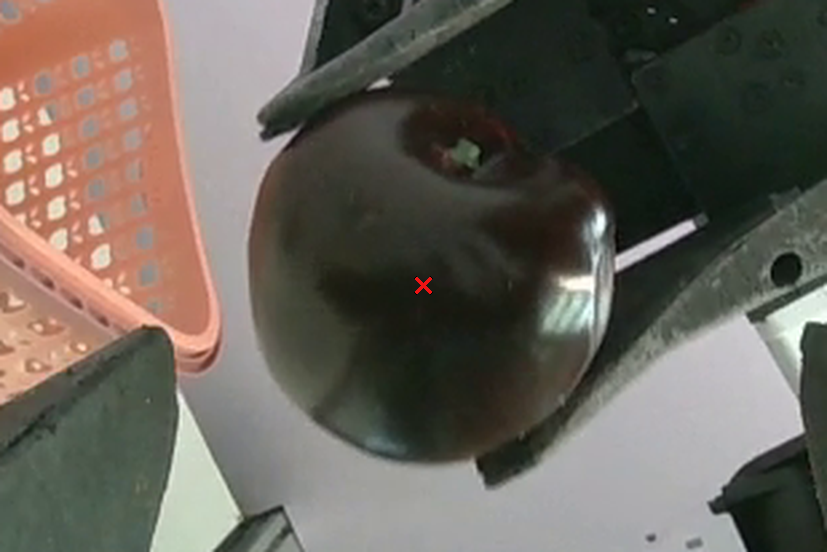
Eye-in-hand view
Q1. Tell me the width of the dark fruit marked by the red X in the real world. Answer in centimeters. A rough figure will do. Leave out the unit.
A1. 6

